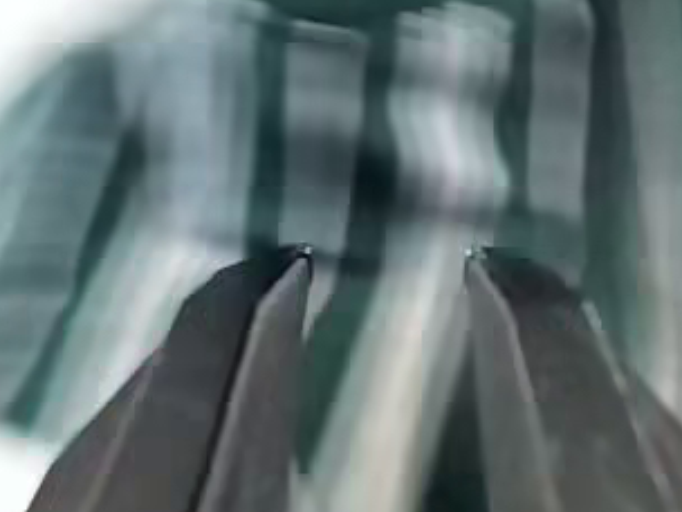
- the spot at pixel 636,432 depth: 6.4 cm
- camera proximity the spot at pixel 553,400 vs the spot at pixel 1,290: the spot at pixel 553,400
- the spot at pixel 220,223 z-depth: 11.6 cm
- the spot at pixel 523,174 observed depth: 12.2 cm
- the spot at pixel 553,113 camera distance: 12.5 cm
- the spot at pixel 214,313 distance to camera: 7.5 cm
